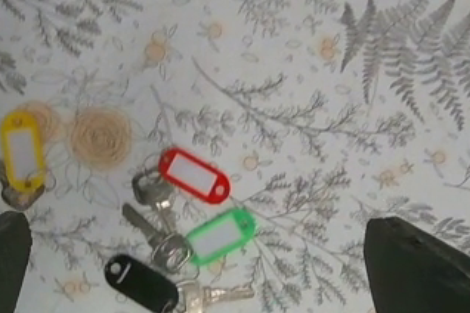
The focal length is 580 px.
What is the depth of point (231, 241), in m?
0.361
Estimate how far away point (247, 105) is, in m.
0.376
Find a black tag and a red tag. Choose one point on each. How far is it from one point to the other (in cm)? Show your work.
Black tag: pixel (127, 275), depth ≈ 34.8 cm
Red tag: pixel (191, 173), depth ≈ 36.2 cm
Difference across the image ≈ 7.2 cm
Depth difference = 36.2 - 34.8 = 1.4 cm
Distance = √(difference across the image² + depth difference²) = √(7.2² + 1.4²) = 7.3 cm
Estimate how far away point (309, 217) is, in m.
0.376
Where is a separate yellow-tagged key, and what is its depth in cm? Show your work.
Location: (19, 135)
Edge pixels: (15, 111), (29, 191)
Apparent size = √((29 - 15)² + (191 - 111)²) = 81 px
Physical size ≈ 4.9 cm
Depth = focal length × physical size / apparent size = 580 × 4.9 / 81 = 35.1 cm
